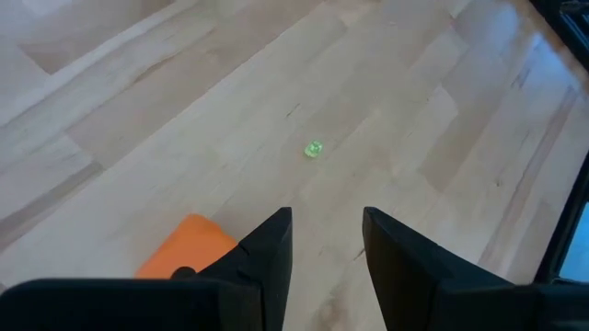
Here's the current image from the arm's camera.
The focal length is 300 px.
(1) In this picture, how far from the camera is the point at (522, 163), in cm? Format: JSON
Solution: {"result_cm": 44.1}
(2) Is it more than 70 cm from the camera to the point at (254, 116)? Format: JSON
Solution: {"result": false}
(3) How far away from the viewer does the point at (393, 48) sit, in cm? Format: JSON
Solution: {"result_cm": 39.4}
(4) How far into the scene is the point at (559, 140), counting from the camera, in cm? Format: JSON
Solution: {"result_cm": 48.1}
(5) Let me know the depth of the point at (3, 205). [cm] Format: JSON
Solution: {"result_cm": 22.5}
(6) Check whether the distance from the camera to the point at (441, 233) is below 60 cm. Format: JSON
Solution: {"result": true}
